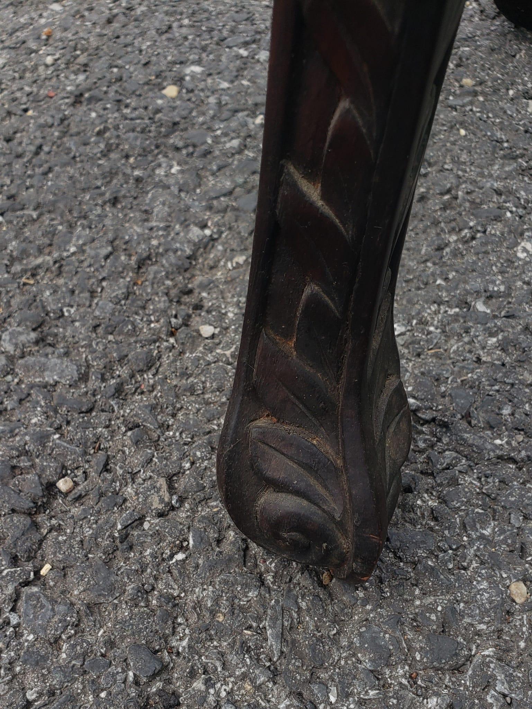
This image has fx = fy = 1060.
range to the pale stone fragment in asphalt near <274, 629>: 30 cm
